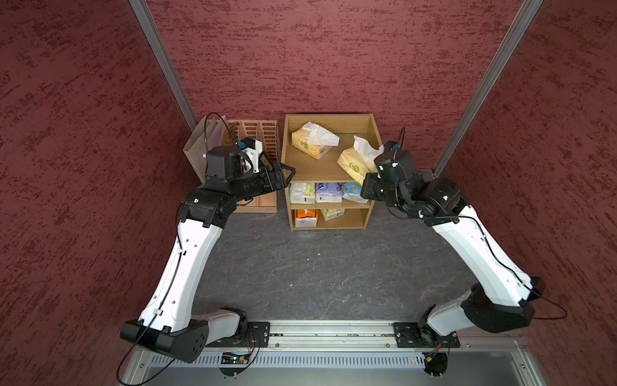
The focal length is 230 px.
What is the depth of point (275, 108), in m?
1.00
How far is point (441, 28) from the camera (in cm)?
76.7
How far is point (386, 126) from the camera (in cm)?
107.0
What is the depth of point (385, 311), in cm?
80.7
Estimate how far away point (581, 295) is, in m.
0.59
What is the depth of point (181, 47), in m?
0.81
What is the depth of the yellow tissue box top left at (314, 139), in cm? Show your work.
Actual size: about 13.2 cm
Edges: (304, 124), (324, 154)
Size in the image = sqrt((324 - 304)^2 + (154 - 124)^2) = 36 px
Distance from the camera = focal length * actual size / size in the image = 230 * 13.2 / 36 = 84.3 cm
